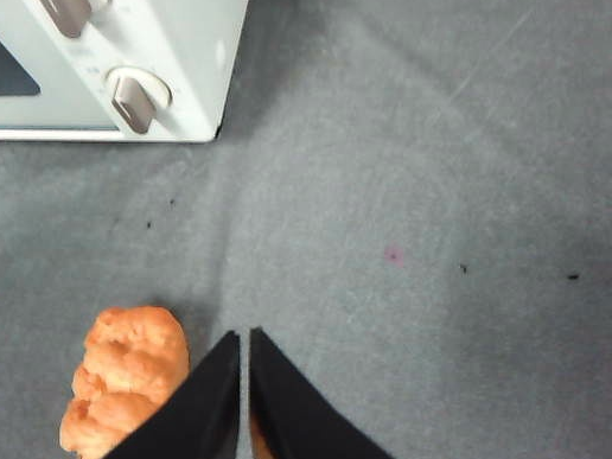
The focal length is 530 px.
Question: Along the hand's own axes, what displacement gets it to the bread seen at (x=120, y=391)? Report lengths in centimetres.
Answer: left 6.0, down 10.2, forward 11.1

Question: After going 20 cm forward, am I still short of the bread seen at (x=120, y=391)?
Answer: nope

